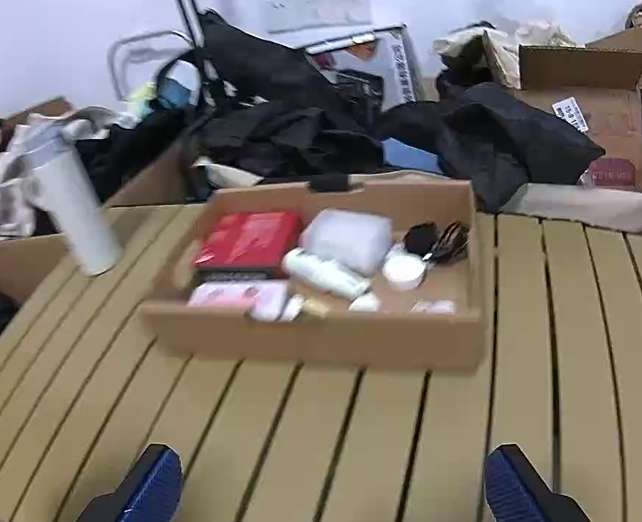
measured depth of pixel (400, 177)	24 inches
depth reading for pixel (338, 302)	18 inches
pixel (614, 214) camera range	20 inches
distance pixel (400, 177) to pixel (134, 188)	20 inches
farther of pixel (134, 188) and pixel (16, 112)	pixel (16, 112)
